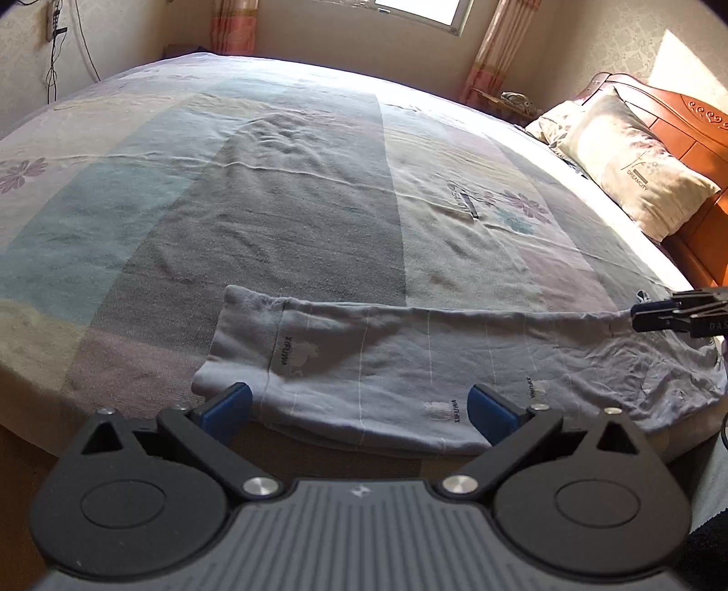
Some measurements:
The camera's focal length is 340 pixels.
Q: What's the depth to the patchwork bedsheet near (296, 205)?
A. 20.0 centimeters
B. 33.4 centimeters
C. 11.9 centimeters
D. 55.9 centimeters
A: B
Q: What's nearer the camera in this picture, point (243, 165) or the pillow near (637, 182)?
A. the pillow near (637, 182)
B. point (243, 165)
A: B
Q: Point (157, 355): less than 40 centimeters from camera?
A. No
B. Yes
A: B
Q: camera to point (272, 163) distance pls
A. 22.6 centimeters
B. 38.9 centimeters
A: B
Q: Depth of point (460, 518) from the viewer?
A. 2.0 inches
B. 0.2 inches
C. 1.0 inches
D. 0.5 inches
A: A
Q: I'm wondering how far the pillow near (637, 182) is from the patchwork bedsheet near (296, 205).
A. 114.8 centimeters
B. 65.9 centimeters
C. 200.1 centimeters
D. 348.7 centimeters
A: A
